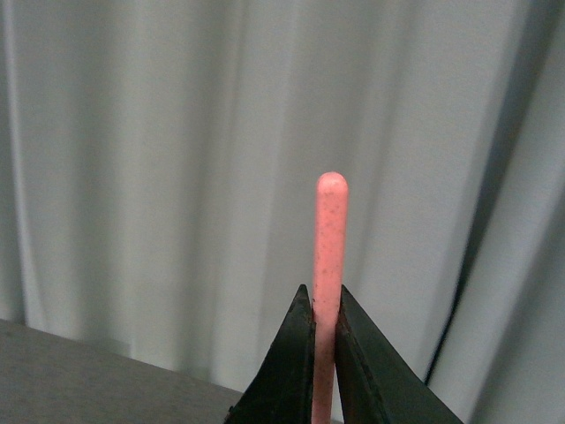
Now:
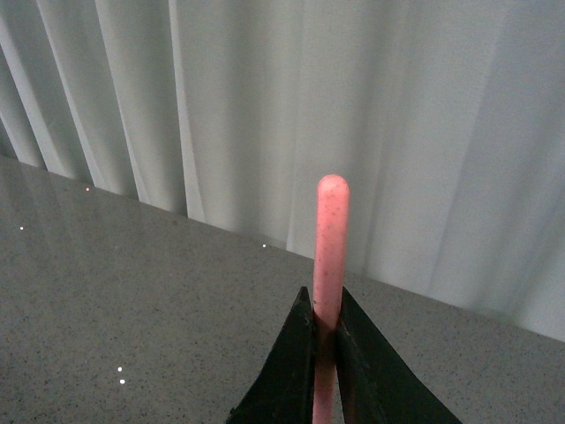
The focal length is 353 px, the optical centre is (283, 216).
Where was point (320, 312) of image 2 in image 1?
on the gripper
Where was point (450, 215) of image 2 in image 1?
[261, 334]
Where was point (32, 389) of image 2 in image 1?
out of view
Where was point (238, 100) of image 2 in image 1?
[85, 220]
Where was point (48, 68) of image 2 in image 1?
out of view
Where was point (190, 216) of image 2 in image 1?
[29, 324]
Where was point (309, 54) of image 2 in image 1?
[146, 193]
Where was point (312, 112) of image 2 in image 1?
[149, 239]
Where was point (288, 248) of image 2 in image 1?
[131, 358]
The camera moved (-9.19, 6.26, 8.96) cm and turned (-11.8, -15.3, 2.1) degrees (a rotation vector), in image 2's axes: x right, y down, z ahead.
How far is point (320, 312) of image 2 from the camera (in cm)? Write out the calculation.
Same point in image 1: it moves with the camera, so can't triangulate
Depth by eye ~ 8.6 cm
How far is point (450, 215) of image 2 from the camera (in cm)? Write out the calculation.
Same point in image 1: (261, 334)
Lens distortion: small
Without the rotation = (261, 334) rotated by (11.8, 15.3, -2.1) degrees = (358, 258)
Parallax in x = 358 - 450 = -92 px
Pixels from centre = 358 - 283 = 75 px
Depth = (focal length * move right - pixels from centre * move ahead) / parallax = (353 * (-9.19) - 75 * 8.96) / (-92) = (-3244.07 - 672) / (-92) = -3916.07 / (-92) = 42.6 cm
